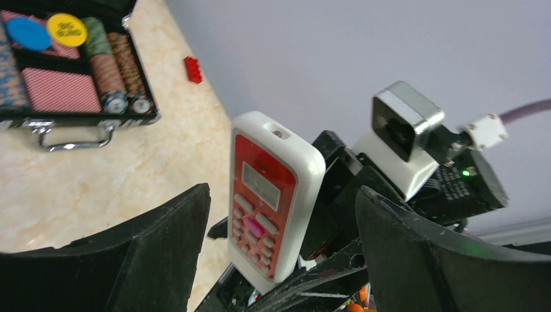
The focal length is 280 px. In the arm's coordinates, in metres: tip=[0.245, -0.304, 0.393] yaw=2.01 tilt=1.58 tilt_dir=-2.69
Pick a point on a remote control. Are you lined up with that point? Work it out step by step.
Remote control: at (278, 164)
Spot straight below the gripper: (258, 202)
Error right in the image: about -0.022 m, after correcting for the viewing angle (in raw pixels, the point is right of the landing spot)
Error up in the image: about -0.003 m
Image right, in the arm's axes = (cos(yaw), sin(yaw)) = (cos(2.01), sin(2.01)) = (-0.425, 0.905)
Image up, in the arm's axes = (-sin(yaw), cos(yaw)) = (-0.905, -0.425)
Move = error right * image right + error up * image up = -0.022 * (-0.425, 0.905) + (-0.003) * (-0.905, -0.425) = (0.012, -0.019) m
Target = tip + move = (0.245, -0.304) + (0.012, -0.019) = (0.257, -0.323) m
Distance to move = sqrt(0.012^2 + (-0.019)^2) = 0.022 m
Lined up (within 0.02 m)? 0.022 >= 0.02, so no
